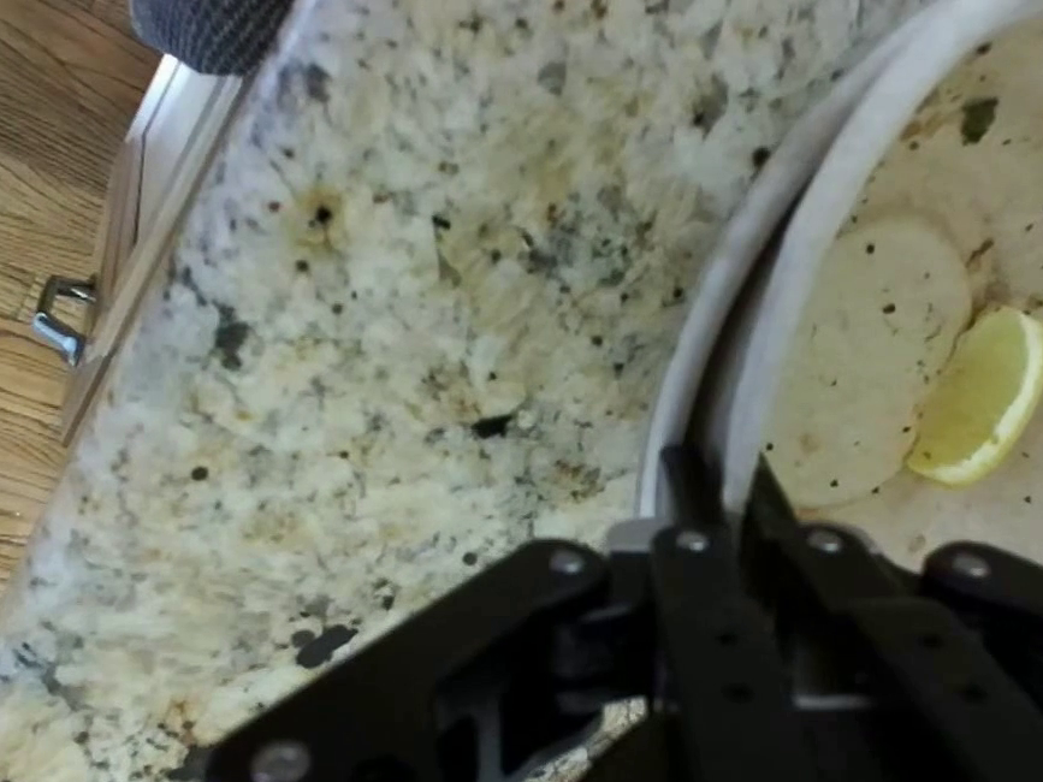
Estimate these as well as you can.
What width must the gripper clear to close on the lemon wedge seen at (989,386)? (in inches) 1.1 inches
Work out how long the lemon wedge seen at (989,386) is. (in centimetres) 5.4 centimetres
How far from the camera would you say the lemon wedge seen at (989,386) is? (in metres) 0.258 metres
